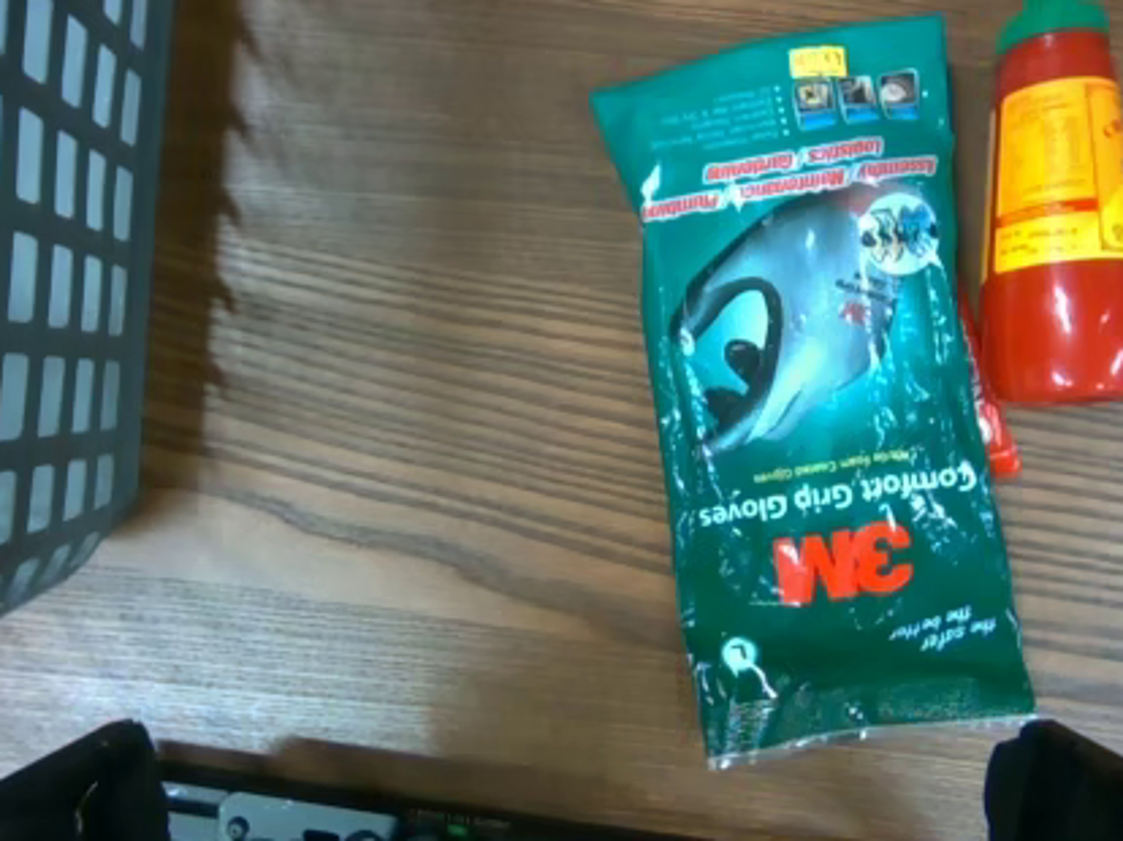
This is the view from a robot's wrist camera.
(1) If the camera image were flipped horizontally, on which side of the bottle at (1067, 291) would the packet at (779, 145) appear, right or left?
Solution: Right.
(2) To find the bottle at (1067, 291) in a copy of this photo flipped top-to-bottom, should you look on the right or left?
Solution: Right.
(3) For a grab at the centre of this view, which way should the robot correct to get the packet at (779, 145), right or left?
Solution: Right.
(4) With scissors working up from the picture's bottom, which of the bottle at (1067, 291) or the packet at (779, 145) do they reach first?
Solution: The bottle.
